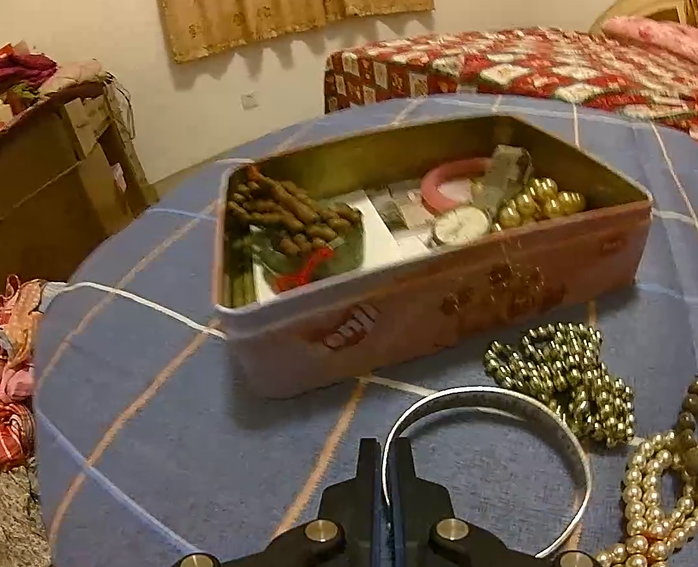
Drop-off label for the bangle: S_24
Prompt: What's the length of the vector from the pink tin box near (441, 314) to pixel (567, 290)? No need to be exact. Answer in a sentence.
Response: In the real scene, the pink tin box near (441, 314) and pixel (567, 290) are separated by 0.06 m, point to point.

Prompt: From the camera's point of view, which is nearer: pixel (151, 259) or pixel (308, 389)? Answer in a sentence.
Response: Comparing pixel (151, 259) and pixel (308, 389), the smaller distance from the camera belongs to pixel (308, 389).

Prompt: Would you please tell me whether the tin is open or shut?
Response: It is open.

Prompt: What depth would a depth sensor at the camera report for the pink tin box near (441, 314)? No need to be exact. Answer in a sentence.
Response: From where the picture was taken, the pink tin box near (441, 314) is about 0.15 m away.

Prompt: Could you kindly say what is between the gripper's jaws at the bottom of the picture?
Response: It is a thin, silver-coloured round band that looks like a bangle.

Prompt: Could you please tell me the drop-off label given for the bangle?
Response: The drop-off label for the bangle is S_24.

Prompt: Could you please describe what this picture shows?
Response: A gripper holds a silver-coloured ring-shaped band over a blue cloth with orange and white lines, beside an open tin of jewellery and beads, with a red patterned bed in the background.

